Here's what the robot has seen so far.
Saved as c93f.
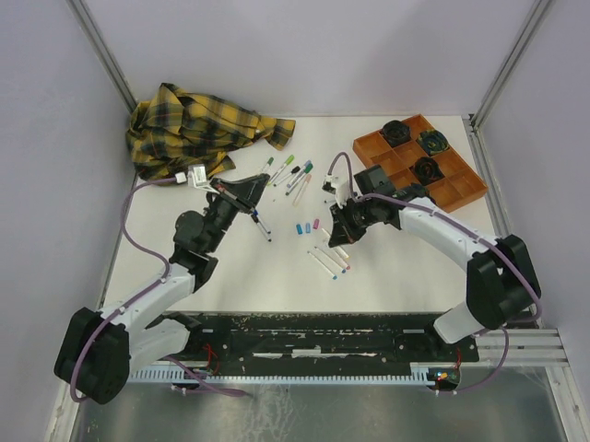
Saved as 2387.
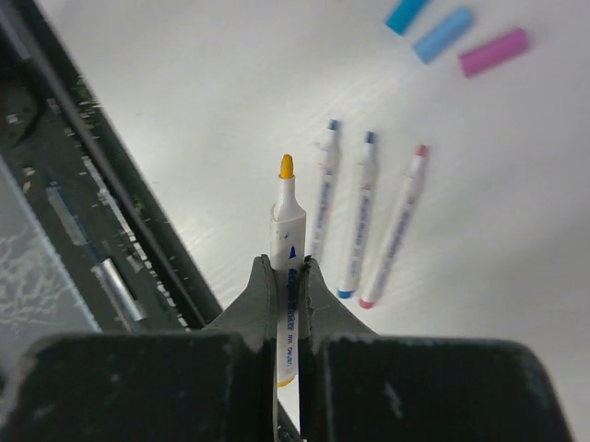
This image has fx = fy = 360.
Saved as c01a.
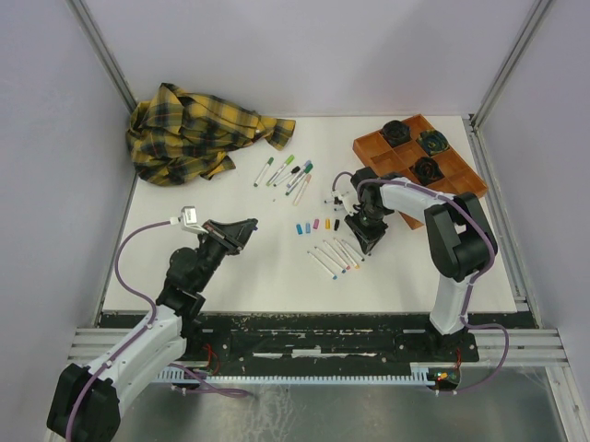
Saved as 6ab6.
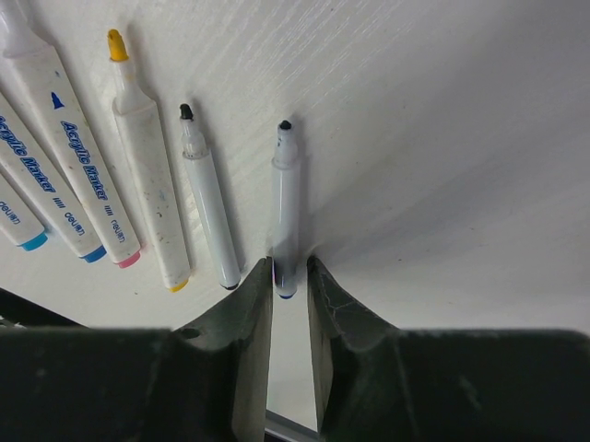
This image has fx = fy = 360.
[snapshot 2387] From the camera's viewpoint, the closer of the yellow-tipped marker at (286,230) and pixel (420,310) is the yellow-tipped marker at (286,230).
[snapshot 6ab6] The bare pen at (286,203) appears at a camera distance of 12.3 cm.
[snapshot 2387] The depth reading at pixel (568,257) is 19.4 cm.
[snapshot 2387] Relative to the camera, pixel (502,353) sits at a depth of 3.4 cm.
